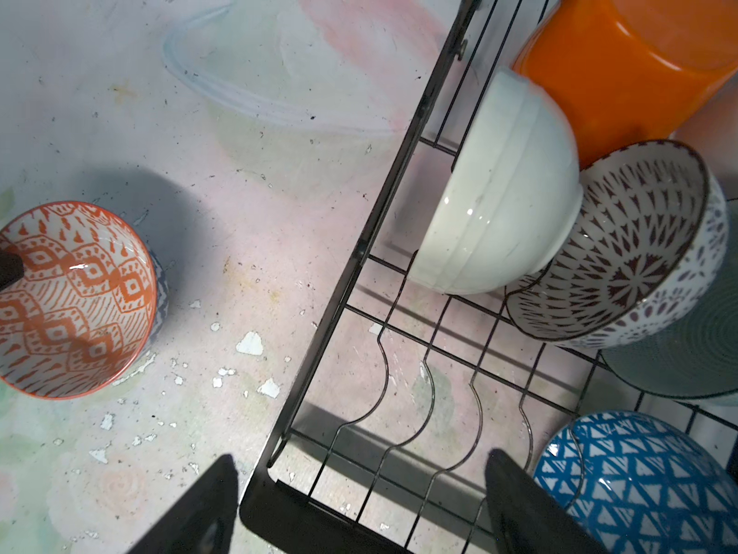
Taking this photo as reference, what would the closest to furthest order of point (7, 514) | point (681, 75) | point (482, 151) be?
1. point (482, 151)
2. point (681, 75)
3. point (7, 514)

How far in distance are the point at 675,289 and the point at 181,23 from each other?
396mm

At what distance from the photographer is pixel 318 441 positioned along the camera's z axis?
0.770ft

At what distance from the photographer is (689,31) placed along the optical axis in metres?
0.163

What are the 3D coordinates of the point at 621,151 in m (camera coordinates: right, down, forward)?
(0.148, -0.068, 0.193)

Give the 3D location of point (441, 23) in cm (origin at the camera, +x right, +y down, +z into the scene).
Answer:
(6.2, -20.4, 28.0)

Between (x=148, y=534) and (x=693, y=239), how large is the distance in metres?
0.206

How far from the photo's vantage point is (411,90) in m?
0.272

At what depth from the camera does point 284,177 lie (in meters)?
0.262

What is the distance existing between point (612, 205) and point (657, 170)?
31 mm

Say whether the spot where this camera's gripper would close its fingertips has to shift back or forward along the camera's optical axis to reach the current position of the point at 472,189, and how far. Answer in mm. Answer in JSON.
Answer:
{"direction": "forward", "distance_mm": 47}

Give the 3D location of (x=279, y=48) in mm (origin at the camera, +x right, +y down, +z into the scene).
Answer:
(-80, -187, 276)

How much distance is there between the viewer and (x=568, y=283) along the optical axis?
22.2 centimetres

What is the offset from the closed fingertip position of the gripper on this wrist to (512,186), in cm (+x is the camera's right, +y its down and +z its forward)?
(6.7, -9.0, 4.8)

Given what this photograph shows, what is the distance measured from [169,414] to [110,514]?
0.272 feet

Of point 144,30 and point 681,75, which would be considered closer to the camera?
point 681,75

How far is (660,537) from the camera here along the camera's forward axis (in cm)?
17.5

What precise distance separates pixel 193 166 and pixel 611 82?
0.961 ft

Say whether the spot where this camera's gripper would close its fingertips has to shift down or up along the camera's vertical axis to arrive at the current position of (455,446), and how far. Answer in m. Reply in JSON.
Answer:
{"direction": "down", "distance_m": 0.065}

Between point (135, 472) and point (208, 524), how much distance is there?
0.231 m

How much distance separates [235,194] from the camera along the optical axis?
0.852ft

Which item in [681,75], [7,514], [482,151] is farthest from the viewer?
[7,514]

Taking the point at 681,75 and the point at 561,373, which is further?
the point at 561,373

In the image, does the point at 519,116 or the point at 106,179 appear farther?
the point at 106,179

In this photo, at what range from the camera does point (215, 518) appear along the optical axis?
0.076 meters

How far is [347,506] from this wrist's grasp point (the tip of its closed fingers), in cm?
17.3

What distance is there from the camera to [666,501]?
0.592ft
